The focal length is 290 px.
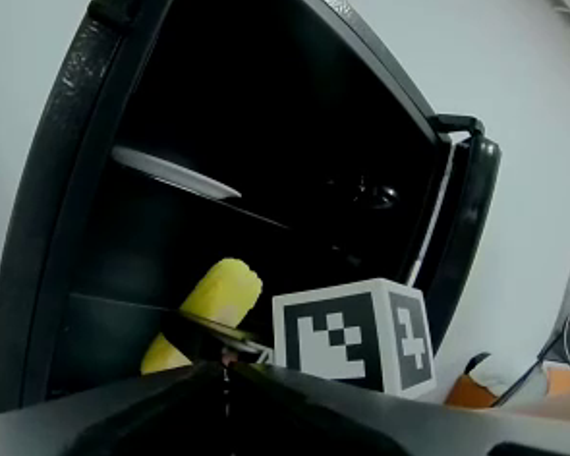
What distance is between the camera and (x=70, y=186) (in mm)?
101

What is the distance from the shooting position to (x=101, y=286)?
0.385 meters

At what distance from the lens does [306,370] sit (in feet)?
0.499

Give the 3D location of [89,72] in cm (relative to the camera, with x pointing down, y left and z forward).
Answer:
(-6.6, 7.9, 9.5)

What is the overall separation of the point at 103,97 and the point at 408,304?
192mm

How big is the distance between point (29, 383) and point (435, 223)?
1.271 feet

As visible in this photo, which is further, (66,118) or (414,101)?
(414,101)

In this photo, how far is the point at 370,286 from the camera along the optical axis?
0.512 feet

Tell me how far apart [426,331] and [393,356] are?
54mm

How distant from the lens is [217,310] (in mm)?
240

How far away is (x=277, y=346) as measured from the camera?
0.164 meters

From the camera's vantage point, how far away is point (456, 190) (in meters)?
0.320

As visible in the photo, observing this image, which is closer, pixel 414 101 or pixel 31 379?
pixel 31 379

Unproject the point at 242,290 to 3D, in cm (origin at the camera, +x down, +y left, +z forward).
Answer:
(5.5, 3.6, 25.0)

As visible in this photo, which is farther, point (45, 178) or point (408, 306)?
point (408, 306)

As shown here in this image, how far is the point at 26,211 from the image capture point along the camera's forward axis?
0.091 meters

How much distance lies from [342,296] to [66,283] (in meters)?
0.140

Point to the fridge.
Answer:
[182,70]

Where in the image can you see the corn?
(211, 296)
